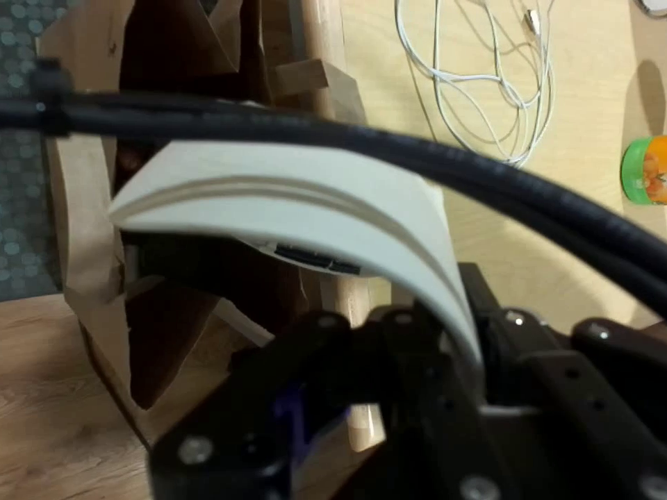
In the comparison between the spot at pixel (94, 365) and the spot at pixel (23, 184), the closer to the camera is the spot at pixel (23, 184).
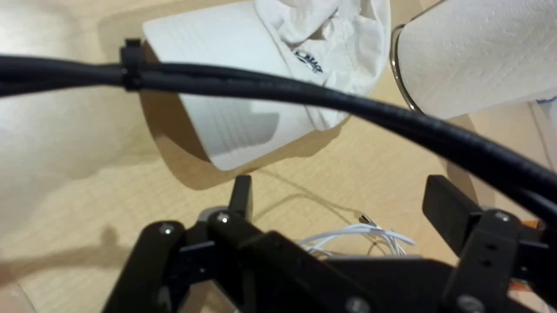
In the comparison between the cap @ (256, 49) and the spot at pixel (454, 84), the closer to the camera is the cap @ (256, 49).
